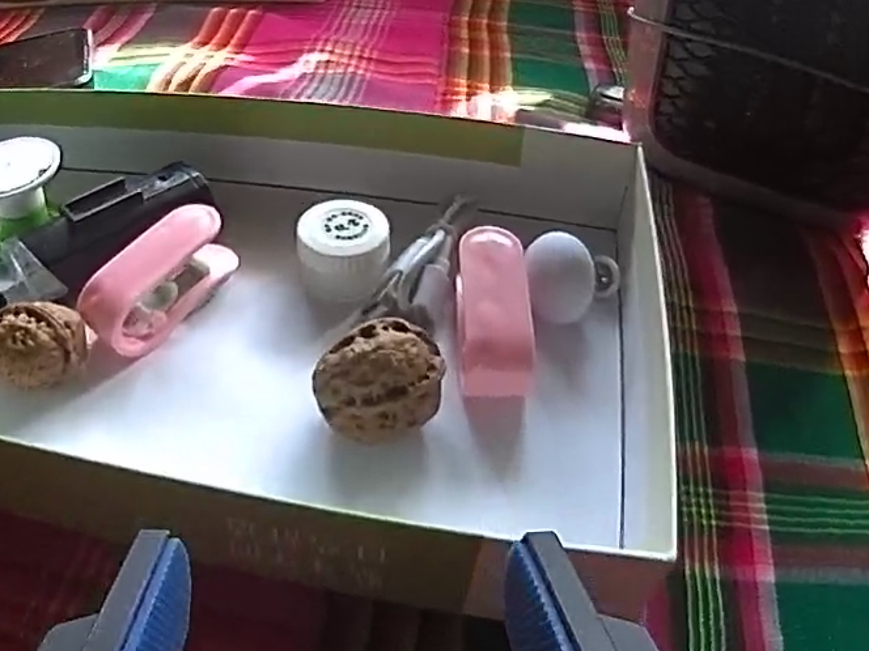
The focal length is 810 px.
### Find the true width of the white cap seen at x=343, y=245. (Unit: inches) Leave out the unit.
1.0

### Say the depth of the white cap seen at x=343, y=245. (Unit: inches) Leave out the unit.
8.9

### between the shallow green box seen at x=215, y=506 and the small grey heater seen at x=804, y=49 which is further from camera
small grey heater

